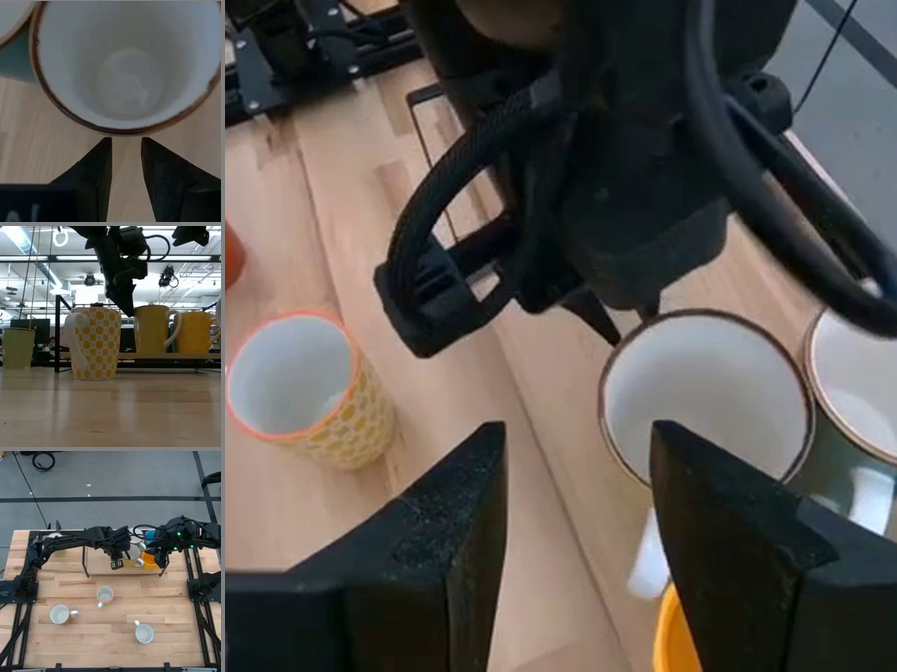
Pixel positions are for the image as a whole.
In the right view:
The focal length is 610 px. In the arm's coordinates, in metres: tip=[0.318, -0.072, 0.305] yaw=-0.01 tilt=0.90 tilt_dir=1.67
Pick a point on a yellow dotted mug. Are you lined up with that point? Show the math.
Yellow dotted mug: pixel (309, 390)
Spot straight below the gripper: (612, 614)
Gap right in the image ≈ -0.201 m
Gap up in the image ≈ 0.144 m
Image right, in the arm's axes = (cos(yaw), sin(yaw)) = (cos(-0.01), sin(-0.01)) = (1.000, -0.010)
Image up, in the arm's axes = (-sin(yaw), cos(yaw)) = (0.010, 1.000)
Move = gap right * image right + gap up * image up = -0.201 * (1.000, -0.010) + 0.144 * (0.010, 1.000) = (-0.200, 0.146) m
Target = tip + move = (0.318, -0.072) + (-0.200, 0.146) = (0.118, 0.074) m
Distance to move = sqrt((-0.200)^2 + 0.146^2) = 0.248 m
Lined up (within 0.02 m)? 0.248 >= 0.02, so no
